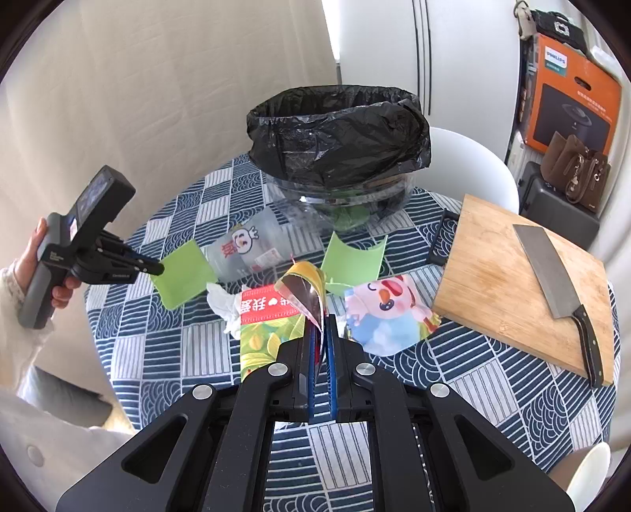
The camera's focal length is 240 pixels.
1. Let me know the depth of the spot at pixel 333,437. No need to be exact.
It's about 0.19 m away.
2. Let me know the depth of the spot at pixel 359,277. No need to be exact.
It's about 0.29 m away.
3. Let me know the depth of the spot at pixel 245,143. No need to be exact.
It's about 0.85 m away.
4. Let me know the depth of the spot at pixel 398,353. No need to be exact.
It's about 0.24 m away.
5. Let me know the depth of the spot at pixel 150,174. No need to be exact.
It's about 0.59 m away.
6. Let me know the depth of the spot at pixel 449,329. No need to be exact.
It's about 0.24 m away.
